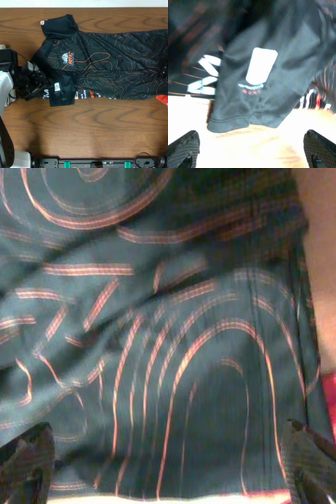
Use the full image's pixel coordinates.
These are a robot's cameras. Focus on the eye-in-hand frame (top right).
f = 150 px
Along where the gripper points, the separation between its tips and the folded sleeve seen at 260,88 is 8.7 cm.
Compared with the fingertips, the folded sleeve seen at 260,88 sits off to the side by 1.1 cm right.
